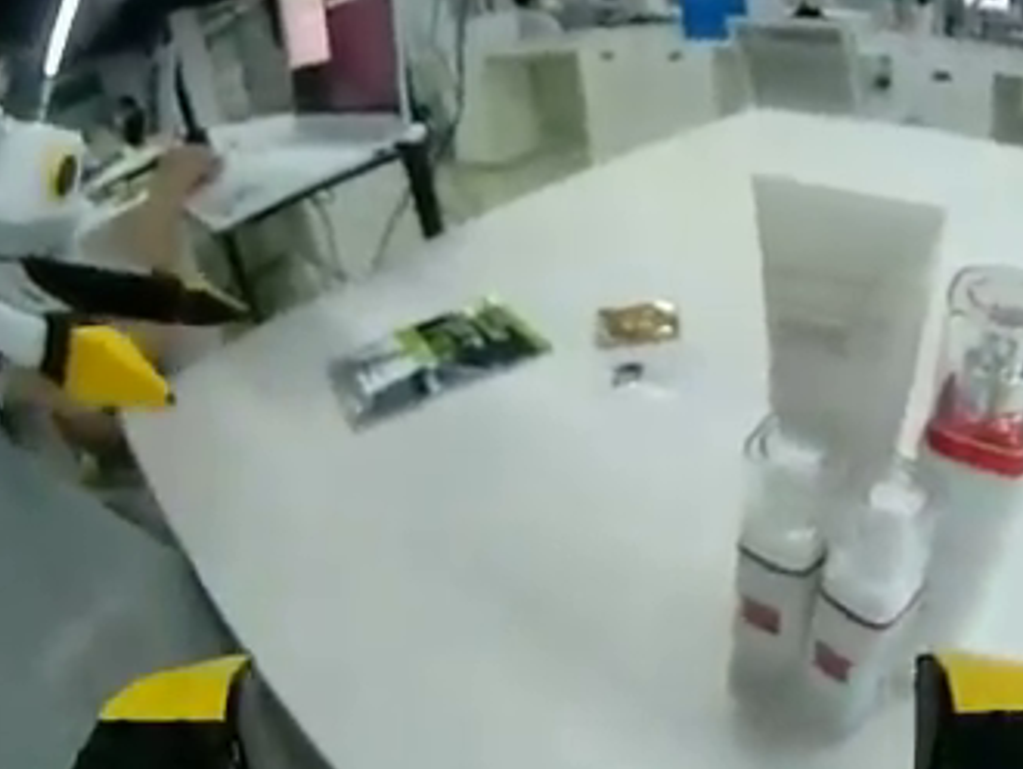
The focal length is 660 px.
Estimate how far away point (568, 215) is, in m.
0.758
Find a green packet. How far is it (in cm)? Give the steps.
Pixel: (451, 351)
Edge pixels: (340, 396), (523, 320)
Apparent size = sqrt((523 - 340)**2 + (396 - 320)**2) = 198 px
Physical size ~ 16.2 cm
Depth = focal length * physical size / apparent size = 660 * 16.2 / 198 = 54.0 cm
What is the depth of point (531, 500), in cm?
36.0
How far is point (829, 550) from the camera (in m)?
0.184
